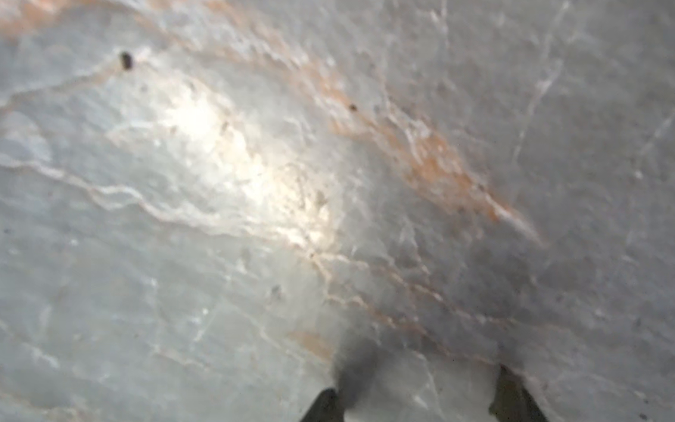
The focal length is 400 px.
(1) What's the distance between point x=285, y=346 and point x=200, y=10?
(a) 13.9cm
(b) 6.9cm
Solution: (b)
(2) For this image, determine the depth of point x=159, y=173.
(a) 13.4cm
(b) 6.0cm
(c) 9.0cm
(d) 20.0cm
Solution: (c)
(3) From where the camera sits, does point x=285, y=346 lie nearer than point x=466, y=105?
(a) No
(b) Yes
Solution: (a)
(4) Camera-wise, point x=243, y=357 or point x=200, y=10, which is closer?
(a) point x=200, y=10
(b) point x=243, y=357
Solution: (a)
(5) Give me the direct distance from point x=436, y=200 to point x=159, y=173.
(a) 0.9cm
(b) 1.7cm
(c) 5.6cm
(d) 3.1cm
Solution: (c)
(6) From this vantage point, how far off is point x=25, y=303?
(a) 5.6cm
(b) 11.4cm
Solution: (b)
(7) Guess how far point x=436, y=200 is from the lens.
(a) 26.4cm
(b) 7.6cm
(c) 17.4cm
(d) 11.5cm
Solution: (b)
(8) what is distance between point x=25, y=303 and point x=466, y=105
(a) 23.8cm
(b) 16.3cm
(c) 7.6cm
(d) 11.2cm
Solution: (d)
